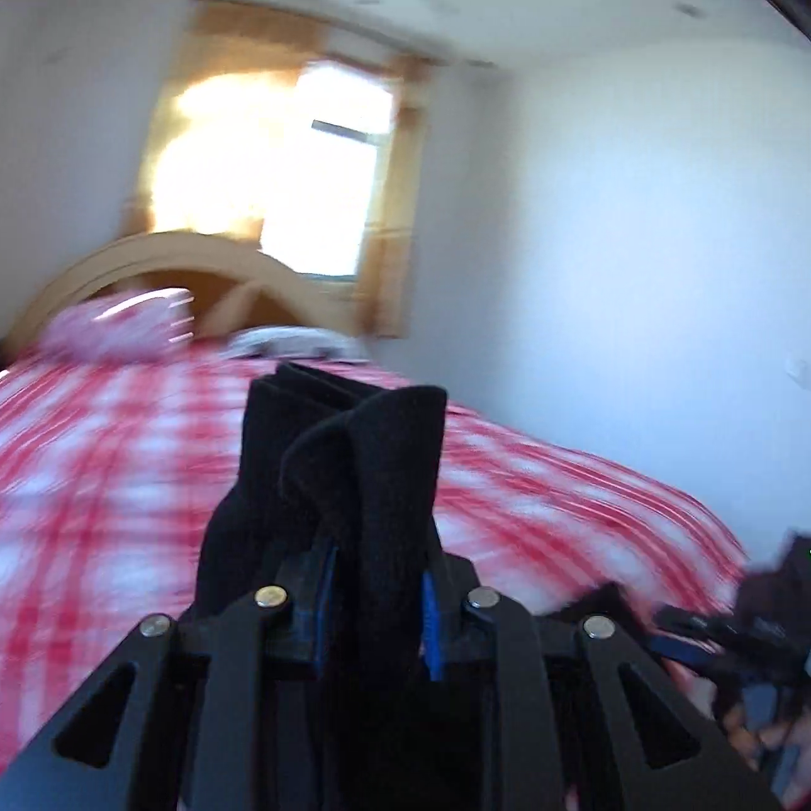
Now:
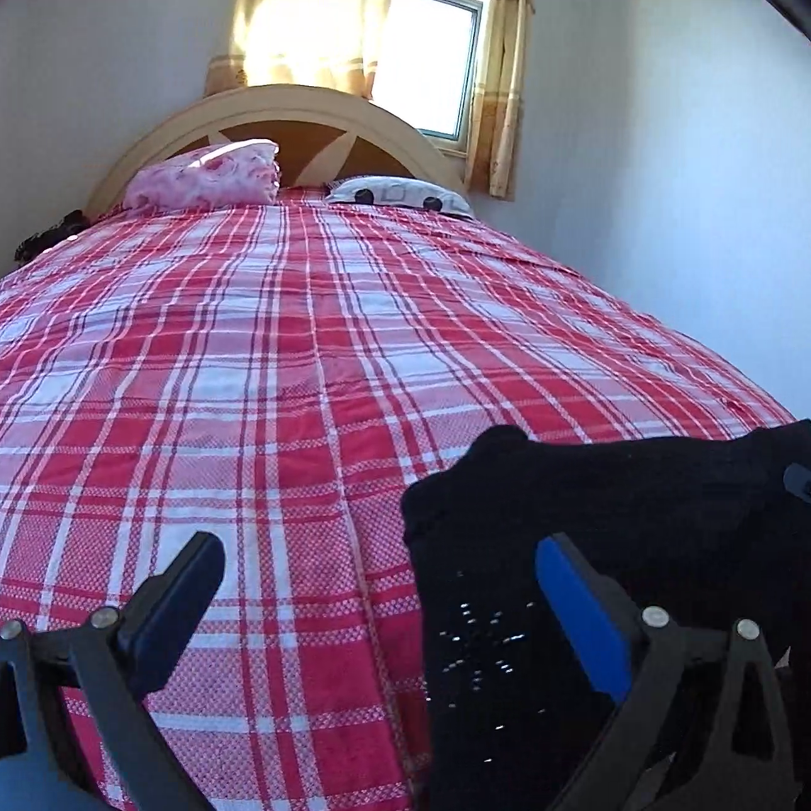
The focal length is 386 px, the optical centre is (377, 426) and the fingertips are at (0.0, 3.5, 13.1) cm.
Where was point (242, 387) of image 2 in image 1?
[154, 583]
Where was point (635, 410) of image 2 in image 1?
[496, 566]
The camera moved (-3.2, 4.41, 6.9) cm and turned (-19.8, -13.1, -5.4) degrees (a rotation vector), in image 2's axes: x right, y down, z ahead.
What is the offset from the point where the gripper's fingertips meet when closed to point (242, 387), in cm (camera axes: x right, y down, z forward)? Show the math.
Same point in image 1: (154, 583)
Lens distortion: too large to triangulate
Estimated depth ≈ 28.4 cm
Right of the camera ≈ -10.4 cm
Down from the camera ≈ -3.0 cm
Offset = (right, down, depth) − fingertips = (-10.4, -3.0, 28.4) − (0.0, 3.5, 13.1) = (-10.4, -6.5, 15.3) cm
Would closing now pinch that exact spot? no
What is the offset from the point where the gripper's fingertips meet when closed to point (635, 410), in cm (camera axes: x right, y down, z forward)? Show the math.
Same point in image 1: (496, 566)
Lens distortion: too large to triangulate
Estimated depth ≈ 27.3 cm
Right of the camera ≈ 21.8 cm
Down from the camera ≈ -1.4 cm
Offset = (right, down, depth) − fingertips = (21.8, -1.4, 27.3) − (0.0, 3.5, 13.1) = (21.8, -4.9, 14.2) cm
Would closing now pinch that exact spot? no
